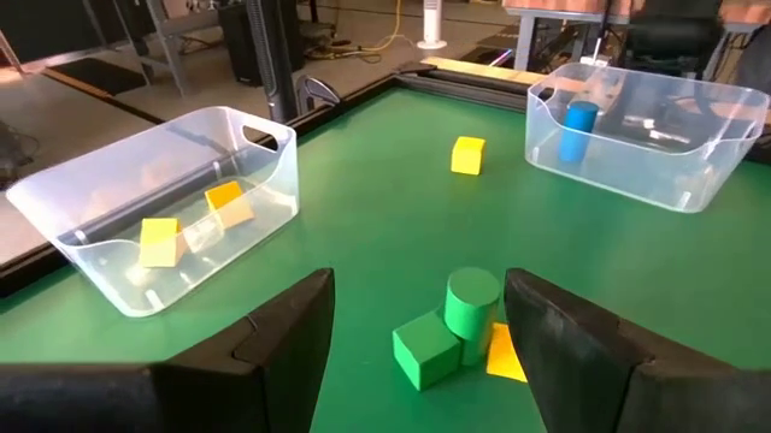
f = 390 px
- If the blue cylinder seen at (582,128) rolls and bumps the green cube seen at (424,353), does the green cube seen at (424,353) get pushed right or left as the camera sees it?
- Left
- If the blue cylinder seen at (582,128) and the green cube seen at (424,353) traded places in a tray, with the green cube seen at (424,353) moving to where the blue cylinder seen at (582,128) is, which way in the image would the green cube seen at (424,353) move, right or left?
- Right
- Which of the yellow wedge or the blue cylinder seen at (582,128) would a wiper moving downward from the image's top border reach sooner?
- The blue cylinder
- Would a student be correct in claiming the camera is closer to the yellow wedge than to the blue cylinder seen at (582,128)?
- Yes
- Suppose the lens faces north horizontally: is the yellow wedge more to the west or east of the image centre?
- East
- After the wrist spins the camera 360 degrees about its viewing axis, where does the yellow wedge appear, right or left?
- Right
